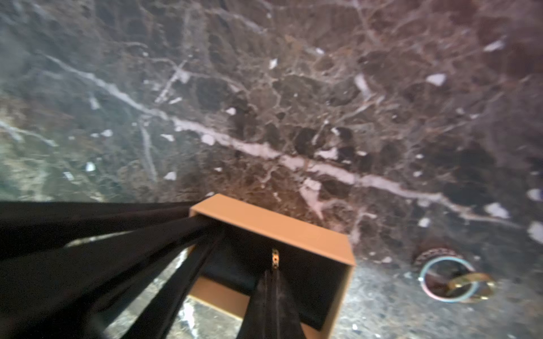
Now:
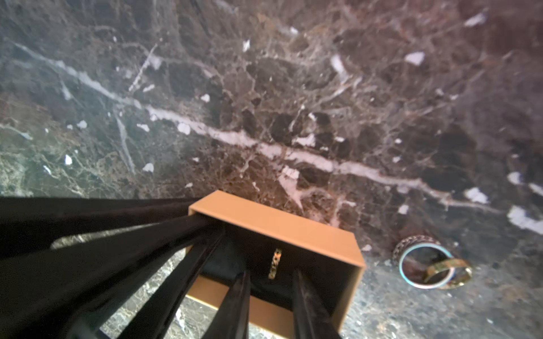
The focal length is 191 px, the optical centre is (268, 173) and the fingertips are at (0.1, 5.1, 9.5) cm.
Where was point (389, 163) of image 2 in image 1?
[410, 177]
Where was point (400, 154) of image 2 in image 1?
[421, 169]
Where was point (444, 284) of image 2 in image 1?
[466, 297]
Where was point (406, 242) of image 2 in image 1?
[427, 255]
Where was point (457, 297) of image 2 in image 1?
[479, 312]
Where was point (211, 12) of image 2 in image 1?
[240, 32]
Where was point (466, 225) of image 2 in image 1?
[487, 239]
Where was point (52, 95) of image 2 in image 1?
[80, 105]
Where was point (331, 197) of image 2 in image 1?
[352, 209]
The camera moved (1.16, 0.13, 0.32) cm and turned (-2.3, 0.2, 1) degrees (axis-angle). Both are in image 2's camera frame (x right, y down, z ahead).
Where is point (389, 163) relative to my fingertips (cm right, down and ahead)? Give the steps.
Same point in image 1: (410, 177)
Lens distortion: small
Without the rotation = (410, 177) rotated by (2.3, -0.2, -1) degrees = (409, 167)
Disparity in x = 409 - 389 = 20 px
Pixels from centre = 409 - 268 = 141 px
Depth = (focal length * move right - pixels from centre * move ahead) / disparity = (191 * 1.16 - 141 * 0.32) / 20 = (221.56 - 45.12) / 20 = 176.44 / 20 = 8.8 cm
Right of the camera = (x - centre x) * depth / focal length = (389 - 268) * 8.8 / 191 = 5.6 cm
Down from the camera = (y - centre y) * depth / focal length = (163 - 173) * 8.8 / 191 = -0.5 cm
From the fingertips = (right, down, depth) - fingertips = (5.6, -0.5, 8.8) - (0.1, 5.1, 9.5) = (5.5, -5.6, -0.7) cm
Between the fingers? no
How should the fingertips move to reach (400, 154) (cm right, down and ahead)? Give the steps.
Same point in image 1: (421, 169)
Lens distortion: small
Without the rotation = (421, 169) rotated by (2.3, -0.2, -1) degrees = (420, 159)
Disparity in x = 420 - 400 = 20 px
Pixels from centre = 420 - 268 = 152 px
Depth = (focal length * move right - pixels from centre * move ahead) / disparity = (191 * 1.16 - 152 * 0.32) / 20 = (221.56 - 48.64) / 20 = 172.92 / 20 = 8.6 cm
Right of the camera = (x - centre x) * depth / focal length = (400 - 268) * 8.6 / 191 = 5.9 cm
Down from the camera = (y - centre y) * depth / focal length = (154 - 173) * 8.6 / 191 = -0.9 cm
From the fingertips = (right, down, depth) - fingertips = (5.9, -0.9, 8.6) - (0.1, 5.1, 9.5) = (5.8, -6.0, -0.9) cm
Between the fingers? no
